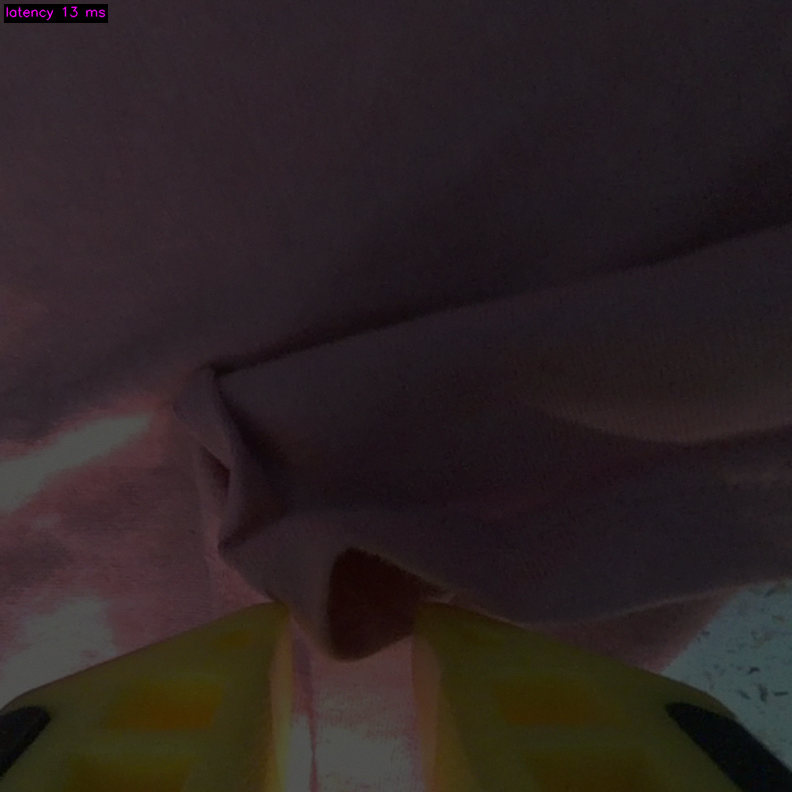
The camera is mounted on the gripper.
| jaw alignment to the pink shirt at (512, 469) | right: 2.3 centimeters / up: 1.9 centimeters |
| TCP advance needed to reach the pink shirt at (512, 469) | 1.4 centimeters |
